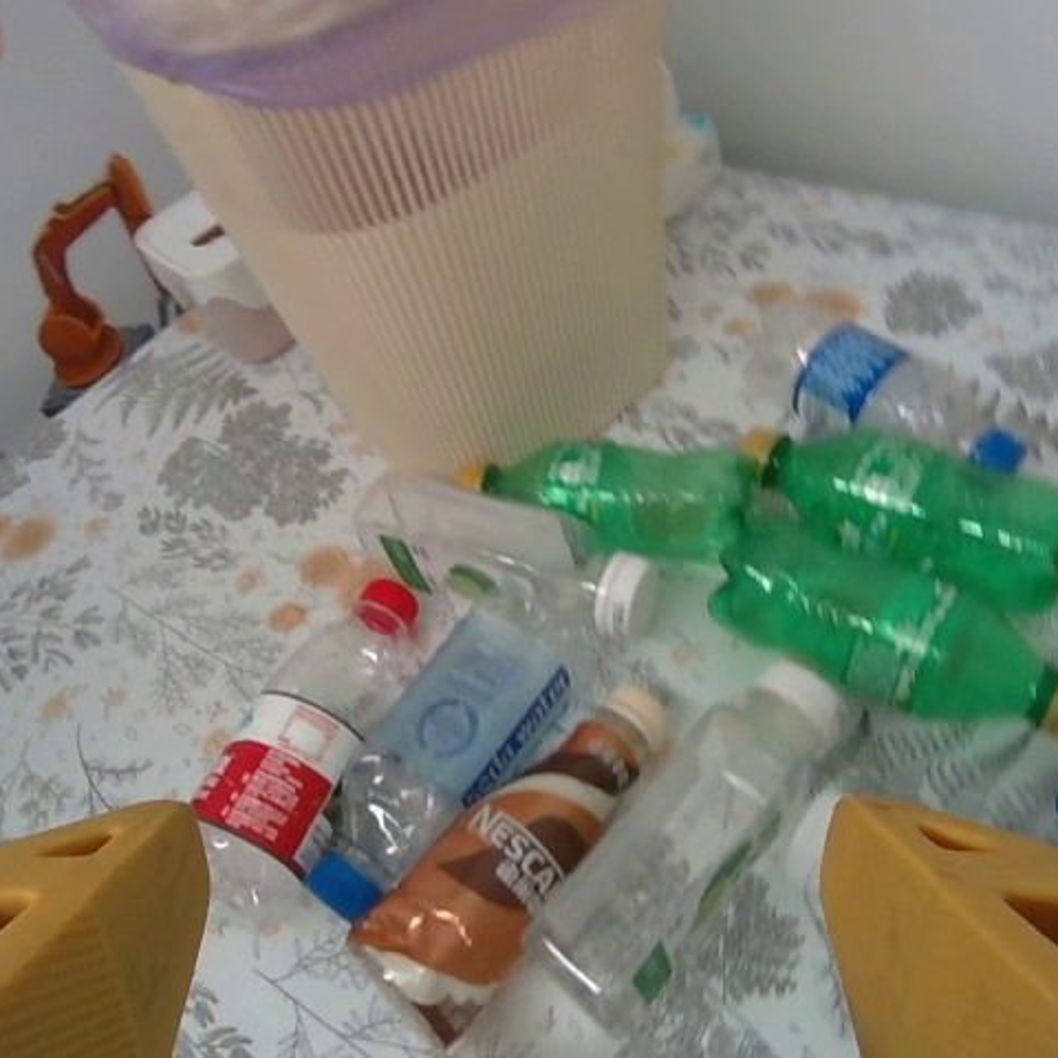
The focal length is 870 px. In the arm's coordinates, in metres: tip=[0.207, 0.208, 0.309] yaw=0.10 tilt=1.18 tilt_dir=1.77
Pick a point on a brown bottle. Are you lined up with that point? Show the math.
Brown bottle: pixel (530, 871)
Where the gripper would land if lowered straight down: below the picture
Gap right in the picture: about -0.051 m
Gap up in the picture: about 0.083 m
Picture right, in the arm's axes = (cos(yaw), sin(yaw)) = (cos(0.10), sin(0.10)) = (0.995, 0.100)
Picture up, in the arm's axes = (-sin(yaw), cos(yaw)) = (-0.100, 0.995)
Move = gap right * picture right + gap up * picture up = -0.051 * (0.995, 0.100) + 0.083 * (-0.100, 0.995) = (-0.059, 0.077) m
New position = tip + move = (0.207, 0.208) + (-0.059, 0.077) = (0.148, 0.285) m
Distance to move = sqrt((-0.059)^2 + 0.077^2) = 0.097 m
Lined up (within 0.02 m)? 0.097 >= 0.02, so no
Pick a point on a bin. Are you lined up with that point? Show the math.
Bin: pixel (441, 243)
Where the gripper would land if lowered straight down: below the picture
Gap right in the picture: about -0.058 m
Gap up in the picture: about 0.315 m
Picture right, in the arm's axes = (cos(yaw), sin(yaw)) = (cos(0.10), sin(0.10)) = (0.995, 0.100)
Picture up, in the arm's axes = (-sin(yaw), cos(yaw)) = (-0.100, 0.995)
Move = gap right * picture right + gap up * picture up = -0.058 * (0.995, 0.100) + 0.315 * (-0.100, 0.995) = (-0.089, 0.308) m
New position = tip + move = (0.207, 0.208) + (-0.089, 0.308) = (0.118, 0.516) m
Distance to move = sqrt((-0.089)^2 + 0.308^2) = 0.321 m
Lined up (within 0.02 m)? 0.321 >= 0.02, so no
